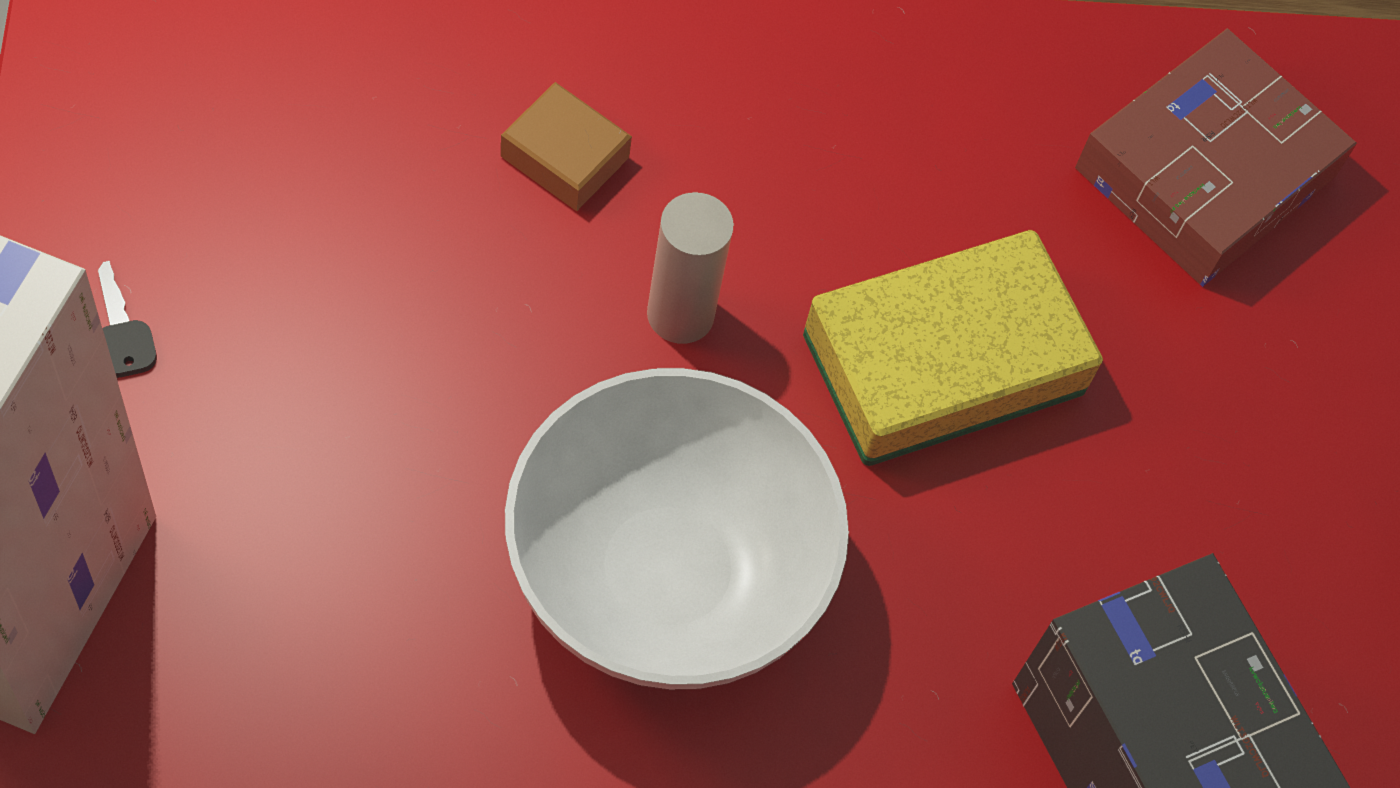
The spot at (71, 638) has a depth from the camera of 79.4 cm.
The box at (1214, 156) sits 92.3 cm from the camera.
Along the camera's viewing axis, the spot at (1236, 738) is 76.7 cm out.
